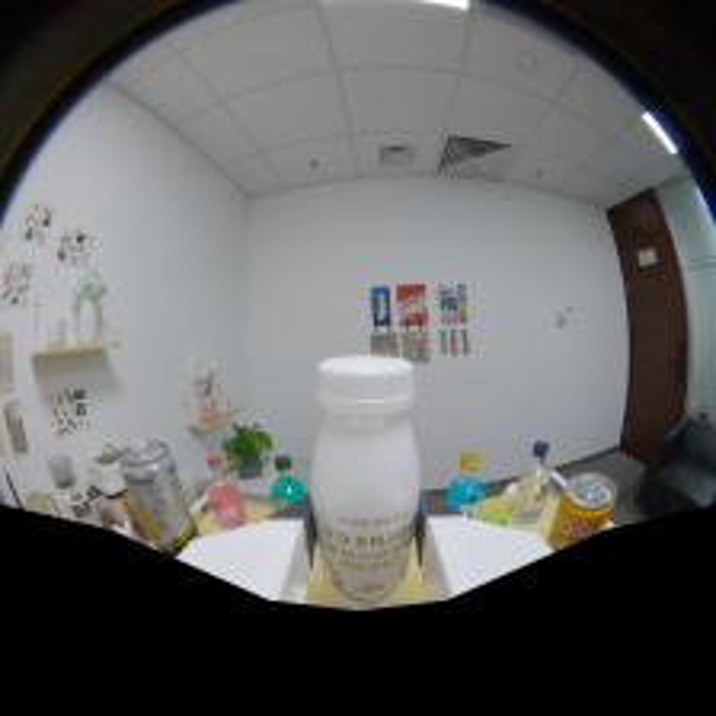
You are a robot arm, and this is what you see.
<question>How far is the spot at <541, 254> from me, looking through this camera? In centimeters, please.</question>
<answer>179.1 centimeters.</answer>
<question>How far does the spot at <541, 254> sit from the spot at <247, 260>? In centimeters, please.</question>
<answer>238.1 centimeters.</answer>
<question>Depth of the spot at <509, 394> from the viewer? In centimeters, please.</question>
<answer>190.8 centimeters.</answer>
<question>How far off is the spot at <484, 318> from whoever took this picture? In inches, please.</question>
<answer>74.1 inches.</answer>
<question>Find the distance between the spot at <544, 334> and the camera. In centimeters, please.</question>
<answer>184.4 centimeters.</answer>
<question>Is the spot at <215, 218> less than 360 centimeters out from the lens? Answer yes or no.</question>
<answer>Yes.</answer>
